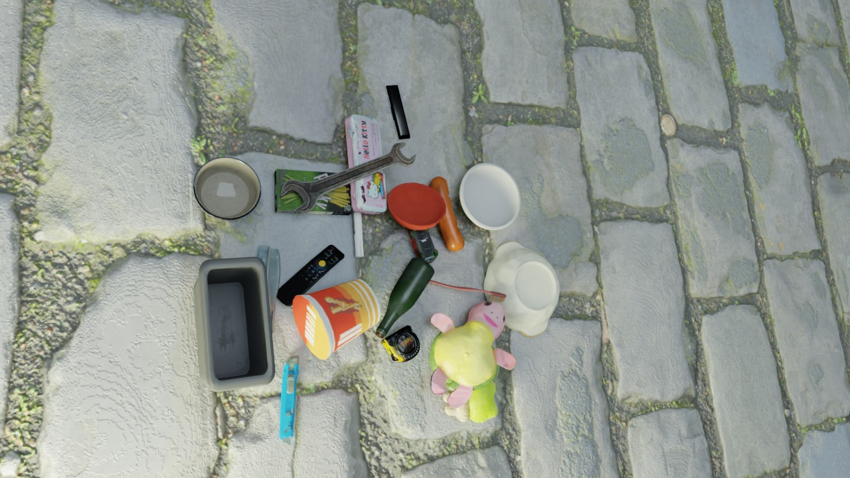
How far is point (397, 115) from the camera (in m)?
1.30
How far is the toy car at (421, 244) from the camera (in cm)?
125.4
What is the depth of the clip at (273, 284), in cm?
110.9
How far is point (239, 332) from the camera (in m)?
0.94
